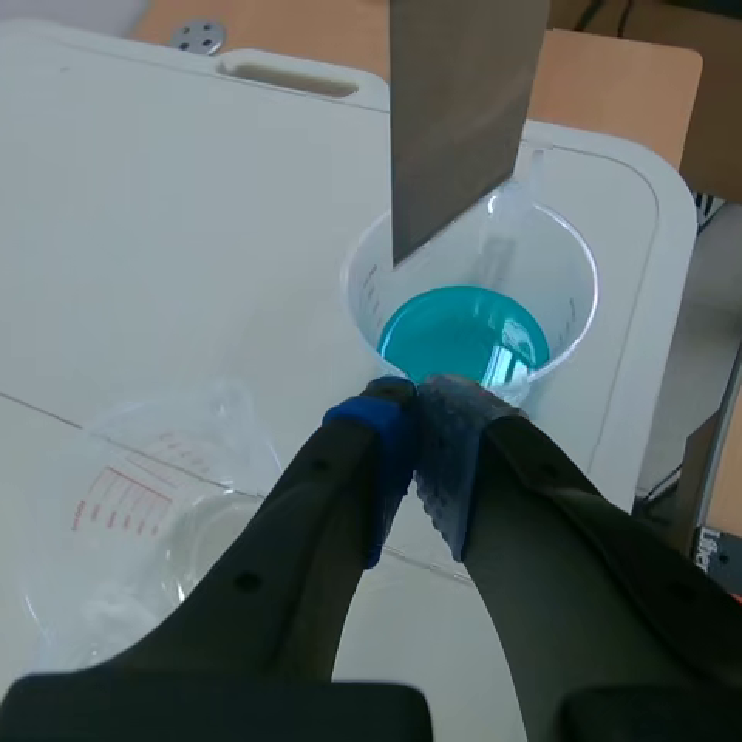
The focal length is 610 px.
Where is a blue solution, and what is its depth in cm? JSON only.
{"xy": [473, 333], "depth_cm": 28.4}
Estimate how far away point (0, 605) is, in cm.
27.6
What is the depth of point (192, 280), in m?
0.340
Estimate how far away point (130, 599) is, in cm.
26.8
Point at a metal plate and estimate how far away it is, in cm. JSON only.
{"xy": [445, 76], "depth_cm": 11.2}
